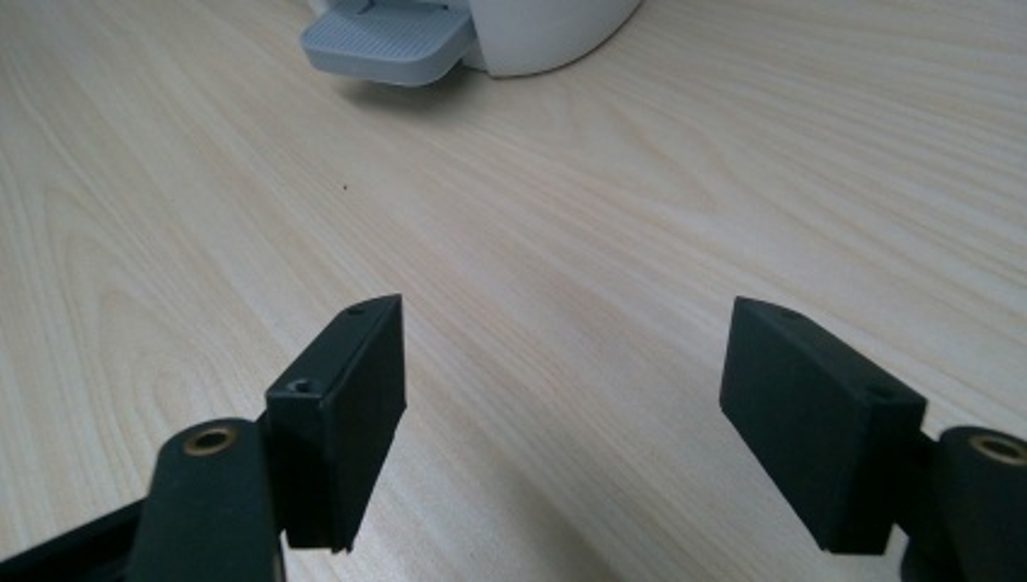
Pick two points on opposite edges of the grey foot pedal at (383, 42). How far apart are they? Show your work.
Real span ≈ 6.9 cm
Edge pixels: (303, 42), (473, 42)
Span in pixels = 473 − 303 = 170 px
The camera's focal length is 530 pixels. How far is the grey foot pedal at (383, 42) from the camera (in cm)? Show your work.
Depth = focal length × real span / span in pixels = 530 × 6.9 / 170 = 21.5 cm
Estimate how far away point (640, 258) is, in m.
0.167
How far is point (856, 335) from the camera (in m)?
0.142
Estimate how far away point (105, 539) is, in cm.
5.9
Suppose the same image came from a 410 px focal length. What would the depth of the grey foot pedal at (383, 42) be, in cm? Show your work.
Depth = focal length × real span / span in pixels = 410 × 6.9 / 170 = 16.6 cm
